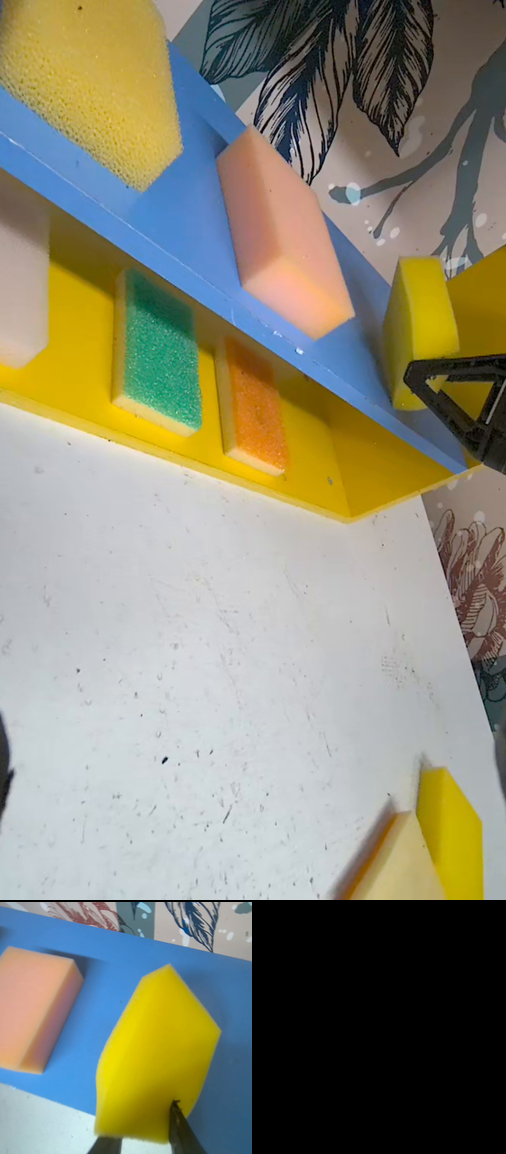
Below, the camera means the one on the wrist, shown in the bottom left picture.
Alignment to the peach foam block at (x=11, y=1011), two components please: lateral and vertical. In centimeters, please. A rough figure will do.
Shift 11 cm to the left and 5 cm up.

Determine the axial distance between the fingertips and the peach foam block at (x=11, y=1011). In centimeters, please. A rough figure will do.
5 cm in the pointing direction.

